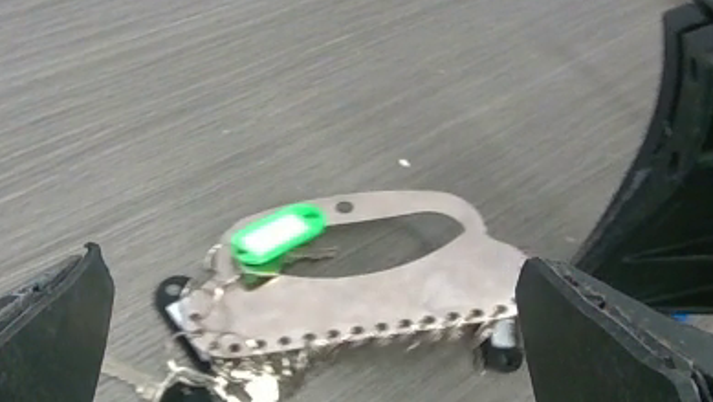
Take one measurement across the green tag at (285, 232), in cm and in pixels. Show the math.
True size ≈ 4.8 cm
Edges: (233, 258), (324, 213)
Size in the image = √((324 - 233)² + (258 - 213)²) = 102 px
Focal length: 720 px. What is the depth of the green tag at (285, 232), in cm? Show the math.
Distance from the camera = focal length · true size / size in the image = 720 · 4.8 / 102 = 33.9 cm
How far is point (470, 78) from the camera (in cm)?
43.9
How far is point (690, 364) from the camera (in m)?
0.088
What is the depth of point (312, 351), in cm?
30.2
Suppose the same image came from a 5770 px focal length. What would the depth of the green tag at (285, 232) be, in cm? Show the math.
Distance from the camera = focal length · true size / size in the image = 5770 · 4.8 / 102 = 271.5 cm
